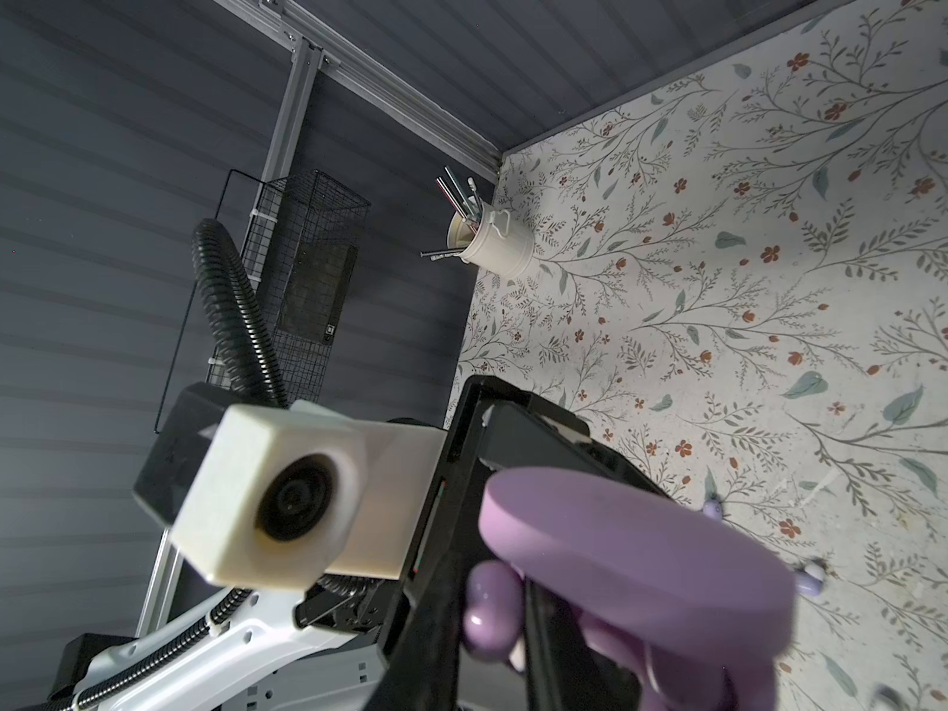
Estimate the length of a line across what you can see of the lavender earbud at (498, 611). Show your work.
Real size ≈ 1.1 cm
Edges: (465, 608), (522, 614)
Size in pixels = √((522 − 465)² + (614 − 608)²) = 57 px
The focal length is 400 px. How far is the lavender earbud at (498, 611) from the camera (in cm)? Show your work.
Depth = focal length × real size / size in pixels = 400 × 1.1 / 57 = 7.7 cm
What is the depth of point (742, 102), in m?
0.447
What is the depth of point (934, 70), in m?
0.326
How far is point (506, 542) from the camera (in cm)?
7.4
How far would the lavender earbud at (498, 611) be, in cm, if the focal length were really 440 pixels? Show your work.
Depth = focal length × real size / size in pixels = 440 × 1.1 / 57 = 8.5 cm
